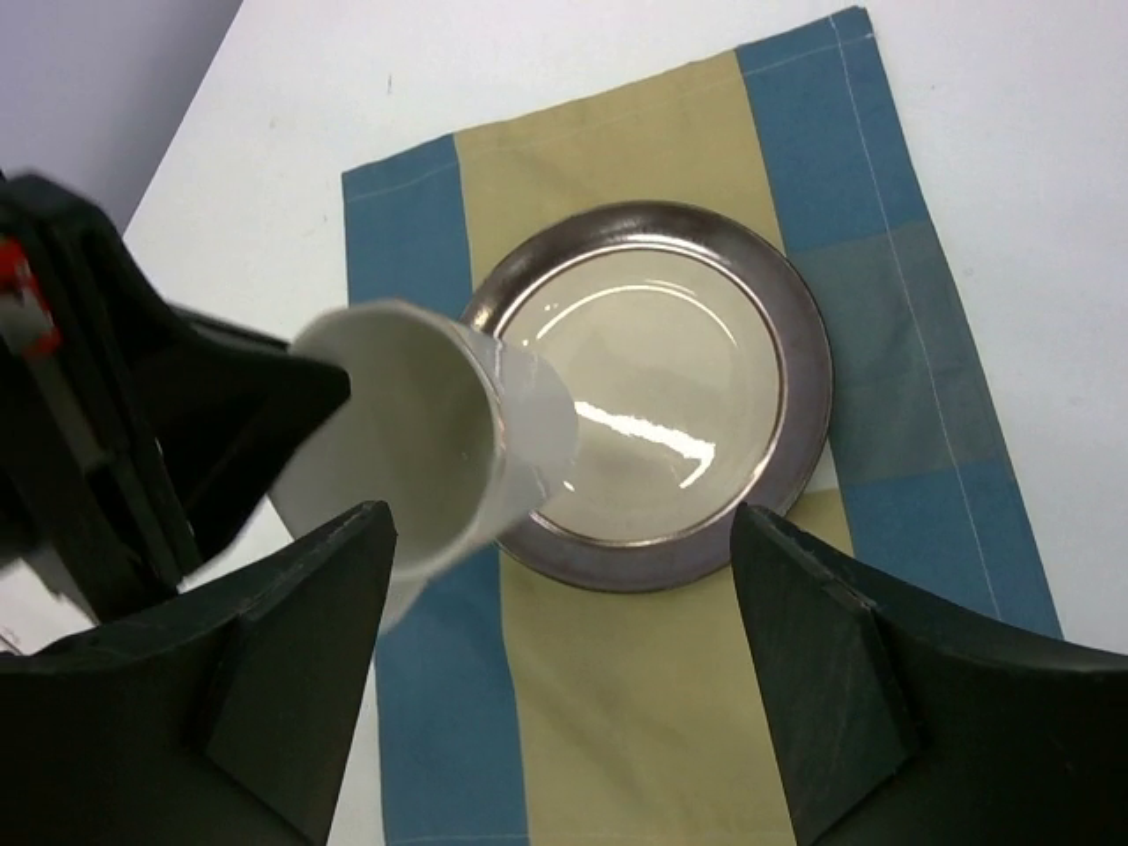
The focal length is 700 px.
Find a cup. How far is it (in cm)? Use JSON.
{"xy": [452, 430], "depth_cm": 26.3}
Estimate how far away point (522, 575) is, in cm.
40.5
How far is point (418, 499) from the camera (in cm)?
24.9
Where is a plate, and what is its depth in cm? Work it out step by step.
Pixel: (679, 330)
Edges: (624, 203), (688, 582)
Size in the image = √((688 - 624)² + (582 - 203)²) = 384 px
Physical size ≈ 22.0 cm
Depth = focal length × physical size / size in the image = 700 × 22.0 / 384 = 40.1 cm
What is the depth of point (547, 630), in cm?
39.4
